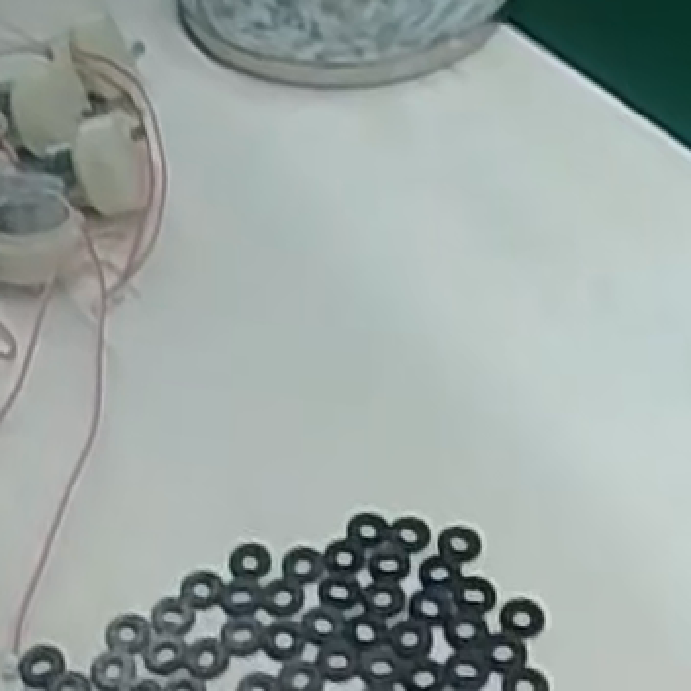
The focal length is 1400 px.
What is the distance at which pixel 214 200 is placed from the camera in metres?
0.461

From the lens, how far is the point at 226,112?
0.491 metres

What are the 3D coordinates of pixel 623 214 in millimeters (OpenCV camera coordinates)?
(86, -41, 436)

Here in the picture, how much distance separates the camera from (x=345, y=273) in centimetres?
43.7

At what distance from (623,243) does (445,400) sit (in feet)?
0.265

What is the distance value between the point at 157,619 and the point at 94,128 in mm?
167

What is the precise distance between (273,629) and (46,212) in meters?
0.144

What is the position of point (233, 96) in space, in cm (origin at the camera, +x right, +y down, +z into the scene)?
(-4.0, -8.9, 49.7)

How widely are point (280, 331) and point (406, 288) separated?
0.040 meters

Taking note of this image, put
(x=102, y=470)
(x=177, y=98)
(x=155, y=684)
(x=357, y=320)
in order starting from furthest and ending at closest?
1. (x=177, y=98)
2. (x=357, y=320)
3. (x=102, y=470)
4. (x=155, y=684)

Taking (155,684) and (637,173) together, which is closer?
(155,684)

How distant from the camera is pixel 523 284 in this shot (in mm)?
422

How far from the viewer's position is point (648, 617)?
1.136ft

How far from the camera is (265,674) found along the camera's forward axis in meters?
0.338

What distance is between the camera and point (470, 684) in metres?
0.335

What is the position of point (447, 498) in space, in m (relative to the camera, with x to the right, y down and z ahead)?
(0.026, 0.039, 0.367)

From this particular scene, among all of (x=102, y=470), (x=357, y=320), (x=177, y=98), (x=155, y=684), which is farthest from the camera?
(x=177, y=98)

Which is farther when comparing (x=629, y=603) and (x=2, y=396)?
(x=2, y=396)

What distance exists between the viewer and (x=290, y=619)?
34.7 centimetres

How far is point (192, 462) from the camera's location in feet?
1.263

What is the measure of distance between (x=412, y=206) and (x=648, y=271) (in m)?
0.078

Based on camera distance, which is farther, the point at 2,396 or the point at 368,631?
the point at 2,396

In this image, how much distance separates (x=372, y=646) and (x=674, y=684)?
0.228ft
